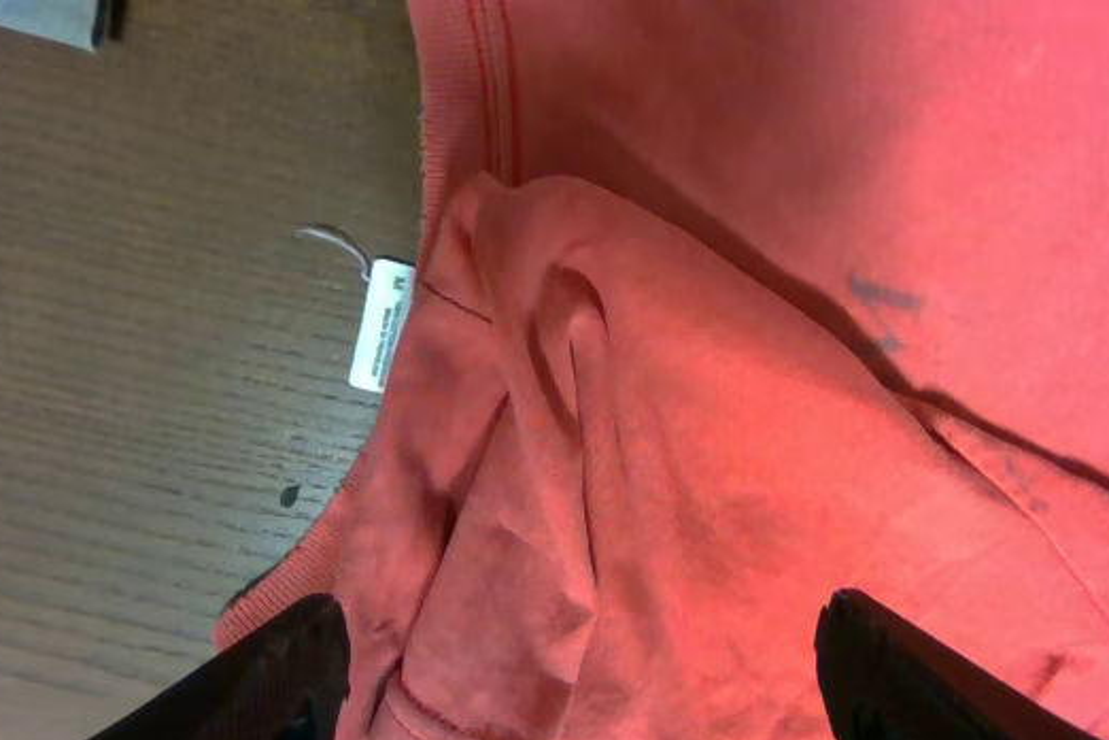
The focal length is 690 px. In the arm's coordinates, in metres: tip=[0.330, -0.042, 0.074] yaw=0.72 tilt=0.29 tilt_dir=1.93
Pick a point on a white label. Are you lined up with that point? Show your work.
White label: at (394, 275)
Where the gripper would land: (551, 473)
Offset right in the image ≈ -0.038 m
Offset up in the image ≈ 0.045 m
Image right, in the arm's axes = (cos(yaw), sin(yaw)) = (cos(0.72), sin(0.72)) = (0.752, 0.659)
Image up, in the arm's axes = (-sin(yaw), cos(yaw)) = (-0.659, 0.752)
Move = offset right × image right + offset up × image up = -0.038 × (0.752, 0.659) + 0.045 × (-0.659, 0.752) = (-0.058, 0.009) m
Target = tip + move = (0.330, -0.042) + (-0.058, 0.009) = (0.272, -0.033) m
Length of the move = √((-0.058)² + 0.009²) = 0.059 m
Lined up (within 0.02 m)? 0.059 ≥ 0.02, so no
